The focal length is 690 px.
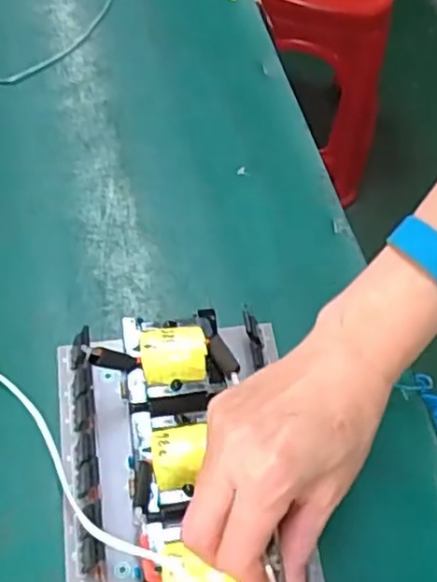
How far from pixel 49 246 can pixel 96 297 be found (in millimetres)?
55

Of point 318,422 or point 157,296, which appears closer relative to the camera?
point 318,422

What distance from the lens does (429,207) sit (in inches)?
13.28

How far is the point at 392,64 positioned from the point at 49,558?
1.56m

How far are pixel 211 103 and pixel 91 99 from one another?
0.10m

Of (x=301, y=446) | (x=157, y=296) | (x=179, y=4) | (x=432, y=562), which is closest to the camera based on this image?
(x=301, y=446)

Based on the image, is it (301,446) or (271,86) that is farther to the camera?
(271,86)

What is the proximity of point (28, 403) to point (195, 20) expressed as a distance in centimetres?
36.8

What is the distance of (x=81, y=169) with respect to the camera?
526 millimetres

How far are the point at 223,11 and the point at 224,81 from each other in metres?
0.09

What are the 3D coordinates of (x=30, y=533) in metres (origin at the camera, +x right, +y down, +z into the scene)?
(-0.106, 0.137, 0.397)

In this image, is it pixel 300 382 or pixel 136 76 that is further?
pixel 136 76

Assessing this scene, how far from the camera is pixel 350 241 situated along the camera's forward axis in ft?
1.65

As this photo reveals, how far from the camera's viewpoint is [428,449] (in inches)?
16.76

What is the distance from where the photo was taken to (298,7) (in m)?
1.15

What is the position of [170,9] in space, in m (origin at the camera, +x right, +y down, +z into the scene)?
(-0.042, -0.251, 0.611)

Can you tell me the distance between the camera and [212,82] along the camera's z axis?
57.2 cm

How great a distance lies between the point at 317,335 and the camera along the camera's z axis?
1.130 feet

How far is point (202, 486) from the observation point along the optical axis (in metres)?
0.31

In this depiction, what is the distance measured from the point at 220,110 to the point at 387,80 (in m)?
1.18

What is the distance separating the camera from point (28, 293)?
46.9 centimetres

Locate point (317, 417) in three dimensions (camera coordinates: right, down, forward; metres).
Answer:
(0.045, 0.058, 0.315)

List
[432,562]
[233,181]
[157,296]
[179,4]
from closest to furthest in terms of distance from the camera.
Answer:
1. [432,562]
2. [157,296]
3. [233,181]
4. [179,4]
